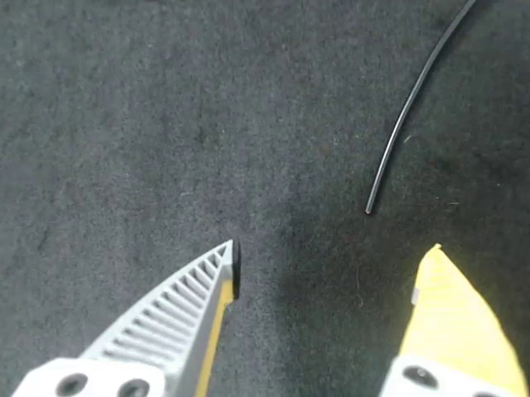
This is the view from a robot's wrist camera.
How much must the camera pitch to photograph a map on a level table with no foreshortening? 7 deg.
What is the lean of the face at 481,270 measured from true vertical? 90 deg.
